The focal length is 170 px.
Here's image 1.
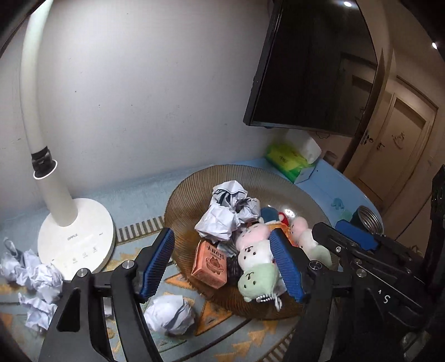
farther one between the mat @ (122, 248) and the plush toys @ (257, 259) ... the mat
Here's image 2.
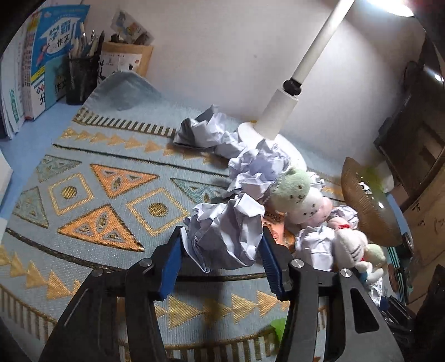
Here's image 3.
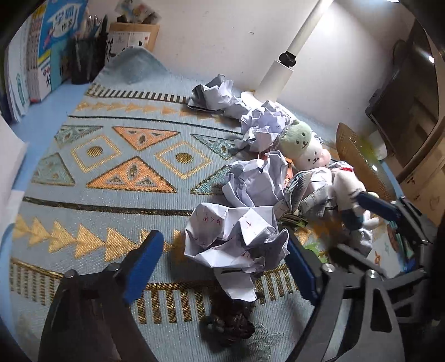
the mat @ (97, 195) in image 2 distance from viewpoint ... 14cm
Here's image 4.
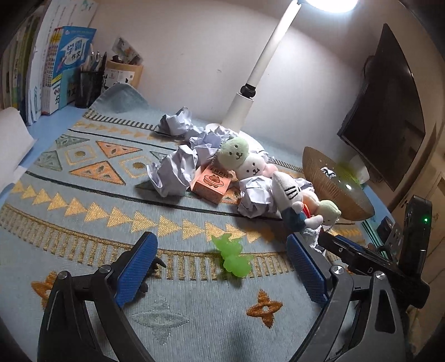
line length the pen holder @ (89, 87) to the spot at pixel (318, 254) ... 50cm
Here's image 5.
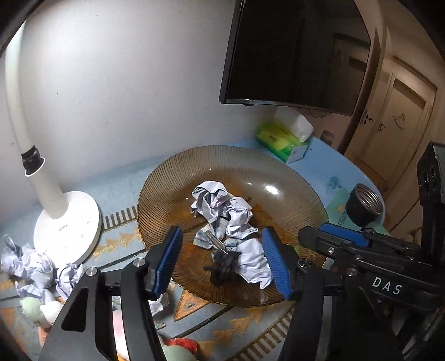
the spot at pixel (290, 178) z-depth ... 30cm
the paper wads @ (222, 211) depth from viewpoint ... 25cm
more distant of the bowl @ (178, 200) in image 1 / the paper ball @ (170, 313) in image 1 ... the bowl
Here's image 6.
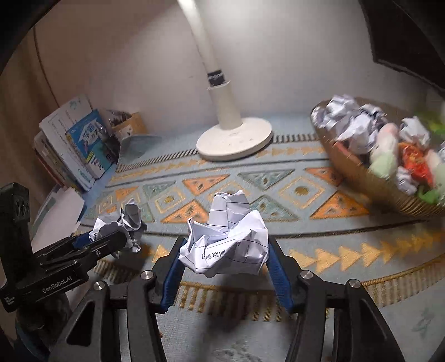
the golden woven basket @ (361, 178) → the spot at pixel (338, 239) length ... 7cm
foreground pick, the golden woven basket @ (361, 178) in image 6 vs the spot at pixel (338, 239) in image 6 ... the golden woven basket @ (361, 178) in image 6
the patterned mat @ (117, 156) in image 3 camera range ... 15cm
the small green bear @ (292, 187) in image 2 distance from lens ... 16cm
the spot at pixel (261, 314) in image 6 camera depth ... 12cm
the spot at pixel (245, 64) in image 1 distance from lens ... 29cm
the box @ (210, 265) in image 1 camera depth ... 19cm
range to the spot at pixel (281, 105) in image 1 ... 28cm
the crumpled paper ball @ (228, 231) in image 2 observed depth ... 10cm
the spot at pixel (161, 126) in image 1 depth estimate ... 29cm
